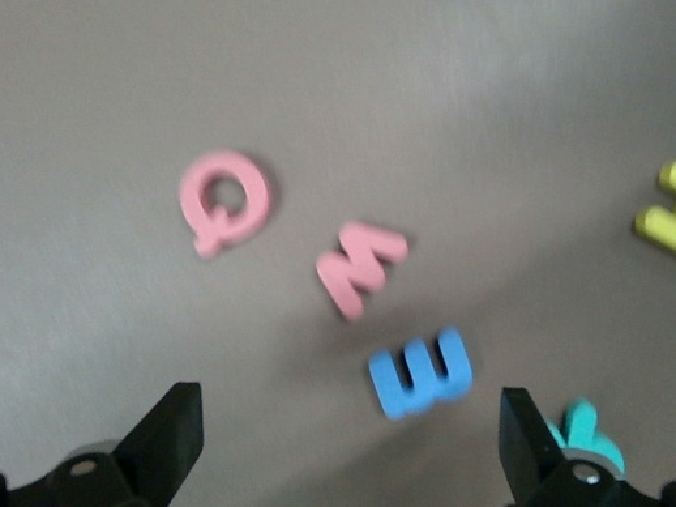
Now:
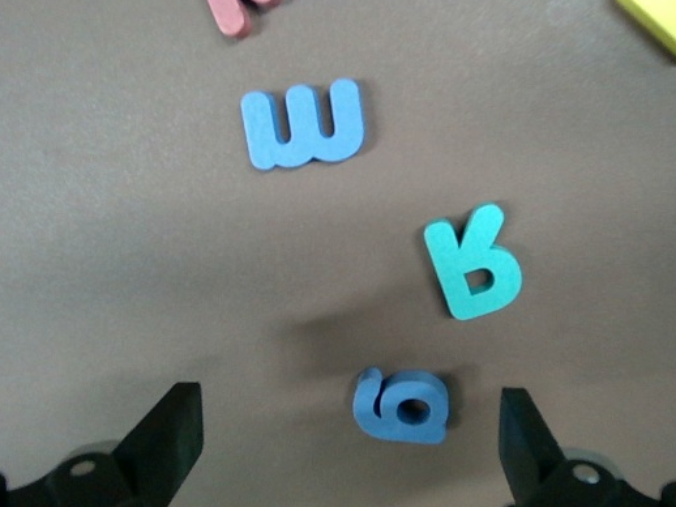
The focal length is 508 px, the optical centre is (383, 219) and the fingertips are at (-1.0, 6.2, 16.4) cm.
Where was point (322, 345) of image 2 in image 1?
out of view
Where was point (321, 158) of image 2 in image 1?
[441, 399]
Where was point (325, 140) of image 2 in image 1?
[442, 383]
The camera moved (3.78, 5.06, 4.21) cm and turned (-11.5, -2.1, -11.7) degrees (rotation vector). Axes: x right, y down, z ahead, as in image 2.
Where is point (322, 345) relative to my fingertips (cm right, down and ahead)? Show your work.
Match in image 1: out of view, so can't triangulate
Depth: about 17.5 cm
Right of the camera = (x - centre x) * depth / focal length = (322 - 383) * 17.5 / 508 = -2.1 cm
Down from the camera = (y - centre y) * depth / focal length = (345 - 219) * 17.5 / 508 = 4.3 cm
From the fingertips = (right, down, depth) - fingertips = (-2.1, 4.3, 17.5) - (-1.0, 6.2, 16.4) = (-1.1, -1.9, 1.1) cm
Between the fingers? maybe
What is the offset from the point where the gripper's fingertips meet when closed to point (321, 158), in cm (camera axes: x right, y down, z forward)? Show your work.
Match in image 1: (441, 399)
Lens distortion: small
Without the rotation = (441, 399) rotated by (11.5, 2.1, 11.7) degrees = (431, 301)
Disparity in y = 301 - 158 = 143 px
Pixels from centre = 301 - 219 = 82 px
Depth = (focal length * move down - pixels from centre * move ahead) / disparity = (508 * 5.06 - 82 * 4.21) / 143 = (2570.48 - 345.22) / 143 = 2225.26 / 143 = 15.6 cm
Right of the camera = (x - centre x) * depth / focal length = (321 - 383) * 15.6 / 508 = -1.9 cm
Down from the camera = (y - centre y) * depth / focal length = (158 - 219) * 15.6 / 508 = -1.9 cm
From the fingertips = (right, down, depth) - fingertips = (-1.9, -1.9, 15.6) - (-1.0, 6.2, 16.4) = (-0.9, -8.1, -0.8) cm
Between the fingers? no
